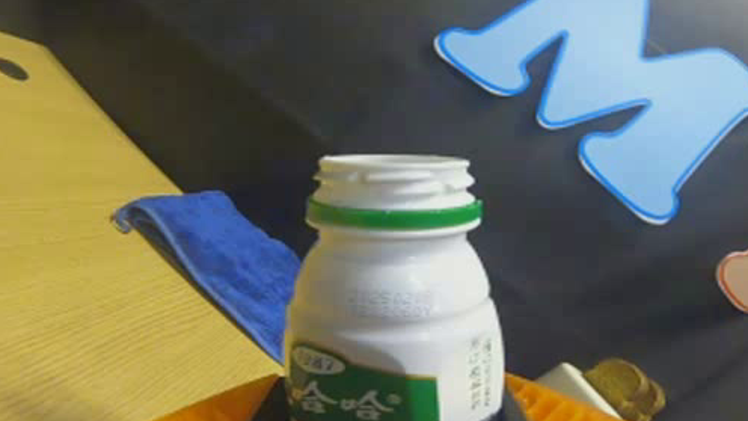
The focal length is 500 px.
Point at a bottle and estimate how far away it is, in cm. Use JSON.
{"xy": [391, 344], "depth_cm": 11.0}
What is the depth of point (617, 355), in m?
0.516
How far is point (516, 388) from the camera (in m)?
0.138
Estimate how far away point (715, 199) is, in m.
0.481
